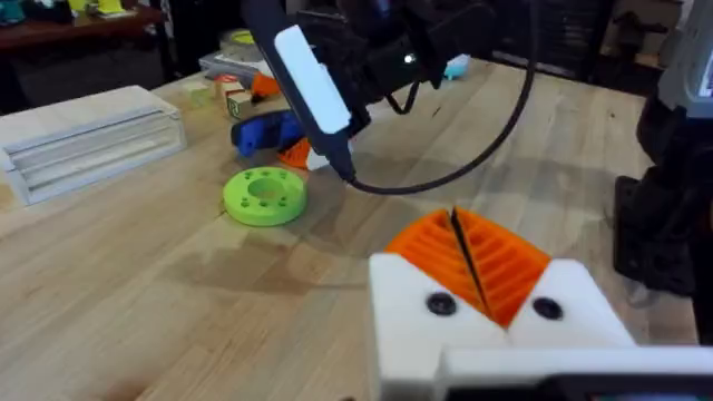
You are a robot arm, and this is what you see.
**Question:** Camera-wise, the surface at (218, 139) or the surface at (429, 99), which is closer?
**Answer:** the surface at (218, 139)

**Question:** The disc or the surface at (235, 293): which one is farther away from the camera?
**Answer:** the disc

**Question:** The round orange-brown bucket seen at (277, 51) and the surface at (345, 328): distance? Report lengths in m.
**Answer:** not in the image

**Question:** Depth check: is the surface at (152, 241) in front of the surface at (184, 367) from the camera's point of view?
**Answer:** no

